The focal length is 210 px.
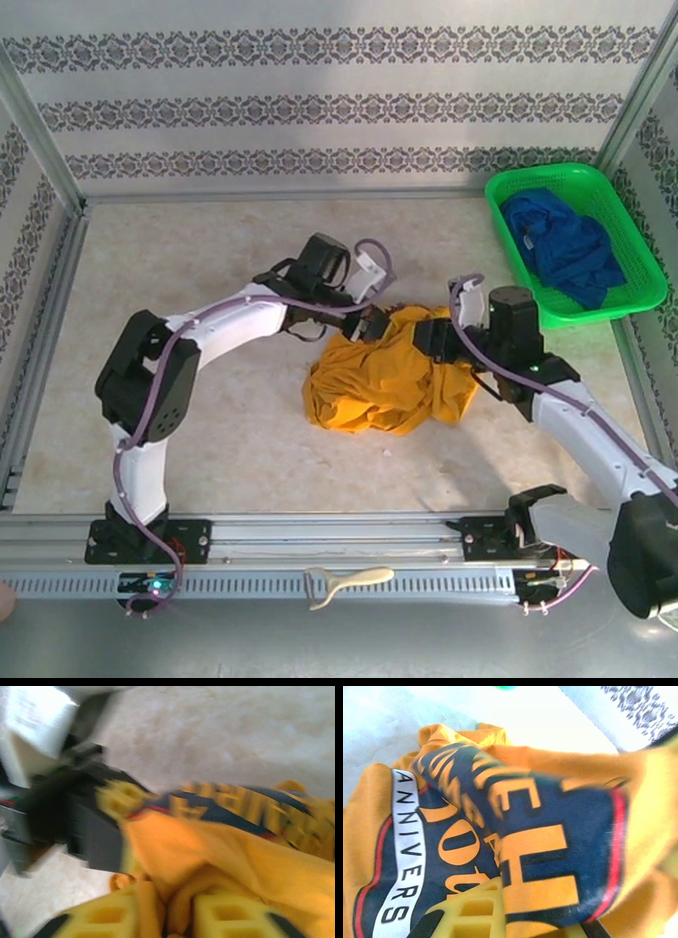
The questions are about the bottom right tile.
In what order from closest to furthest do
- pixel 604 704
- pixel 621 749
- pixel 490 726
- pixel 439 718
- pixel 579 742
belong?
1. pixel 439 718
2. pixel 490 726
3. pixel 579 742
4. pixel 604 704
5. pixel 621 749

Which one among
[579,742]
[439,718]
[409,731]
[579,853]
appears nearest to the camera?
[579,853]

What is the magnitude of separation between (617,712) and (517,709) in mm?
298

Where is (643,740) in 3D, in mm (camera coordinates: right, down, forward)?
(342, -184, 511)

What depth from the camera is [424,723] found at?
23.6 centimetres

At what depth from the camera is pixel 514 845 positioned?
0.203 ft

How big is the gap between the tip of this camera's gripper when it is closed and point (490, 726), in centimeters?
23.9

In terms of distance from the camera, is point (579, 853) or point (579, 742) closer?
point (579, 853)

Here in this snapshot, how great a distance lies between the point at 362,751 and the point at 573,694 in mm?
480

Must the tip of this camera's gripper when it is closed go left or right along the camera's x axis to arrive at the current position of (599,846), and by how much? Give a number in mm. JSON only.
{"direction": "right", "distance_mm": 25}

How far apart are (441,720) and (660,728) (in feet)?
1.656

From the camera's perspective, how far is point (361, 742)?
0.635 ft

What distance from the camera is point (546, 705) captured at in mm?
386

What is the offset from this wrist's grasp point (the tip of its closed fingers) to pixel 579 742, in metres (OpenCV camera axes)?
(0.141, -0.173, 0.309)

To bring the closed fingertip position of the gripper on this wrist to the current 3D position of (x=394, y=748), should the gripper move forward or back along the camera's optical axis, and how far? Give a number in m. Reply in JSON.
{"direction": "forward", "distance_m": 0.115}

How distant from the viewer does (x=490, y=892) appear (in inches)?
3.05

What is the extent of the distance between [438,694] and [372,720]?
92mm

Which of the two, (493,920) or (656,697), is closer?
(493,920)

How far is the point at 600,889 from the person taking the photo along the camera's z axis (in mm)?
54

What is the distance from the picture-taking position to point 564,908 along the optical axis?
0.053 m

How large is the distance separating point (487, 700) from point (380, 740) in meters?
0.171

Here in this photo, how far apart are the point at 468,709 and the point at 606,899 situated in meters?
0.288

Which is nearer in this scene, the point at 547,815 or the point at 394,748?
the point at 547,815

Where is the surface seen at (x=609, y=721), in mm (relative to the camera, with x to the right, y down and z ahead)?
(255, -229, 510)

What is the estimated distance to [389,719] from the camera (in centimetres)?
21.6

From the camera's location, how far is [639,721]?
485 millimetres

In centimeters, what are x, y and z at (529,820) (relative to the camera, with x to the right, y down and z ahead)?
(0.7, 0.2, 6.2)
